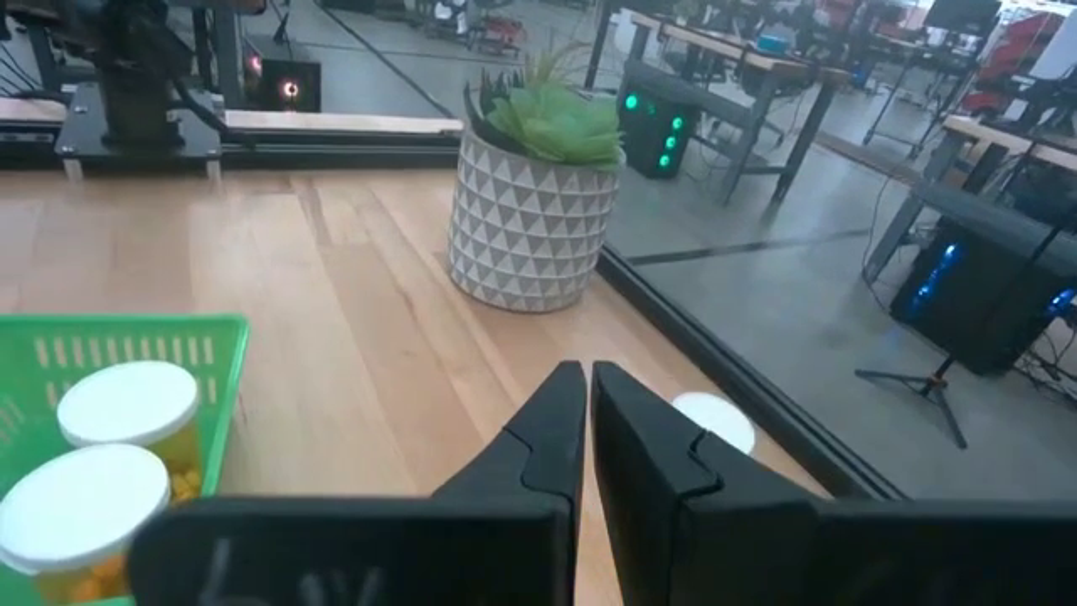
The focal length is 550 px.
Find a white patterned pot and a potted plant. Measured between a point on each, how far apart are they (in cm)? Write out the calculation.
White patterned pot: pixel (532, 204), depth ≈ 39.6 cm
Potted plant: pixel (541, 148), depth ≈ 37.8 cm
Offset across the image ≈ 3.6 cm
Depth offset = 39.6 - 37.8 = 1.8 cm
Straight-line distance = √(offset across the image² + depth offset²) = √(3.6² + 1.8²) = 4.0 cm
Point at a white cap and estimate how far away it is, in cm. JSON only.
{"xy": [76, 507], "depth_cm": 18.0}
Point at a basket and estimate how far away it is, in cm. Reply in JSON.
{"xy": [58, 347], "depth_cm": 25.9}
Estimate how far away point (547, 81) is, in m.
0.409
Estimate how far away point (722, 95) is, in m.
3.373
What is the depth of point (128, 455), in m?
0.200
